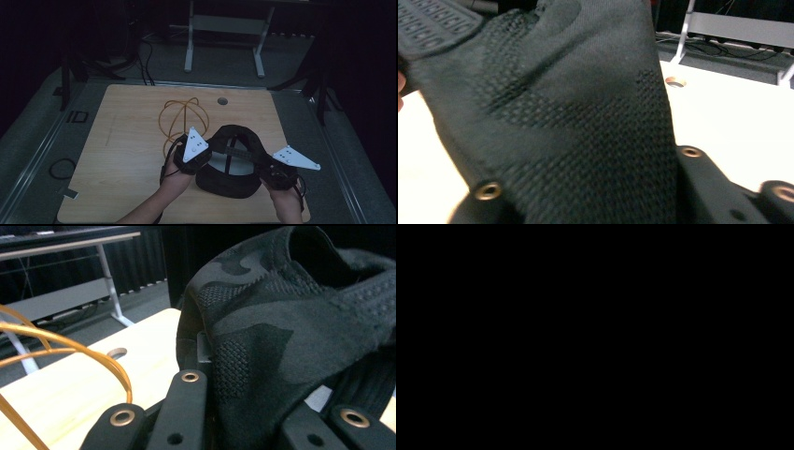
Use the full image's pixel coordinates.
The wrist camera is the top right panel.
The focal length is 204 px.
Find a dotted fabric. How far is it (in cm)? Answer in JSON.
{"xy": [575, 93], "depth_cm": 7.5}
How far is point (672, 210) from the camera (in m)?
0.07
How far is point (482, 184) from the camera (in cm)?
6.5
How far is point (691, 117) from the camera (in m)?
0.40
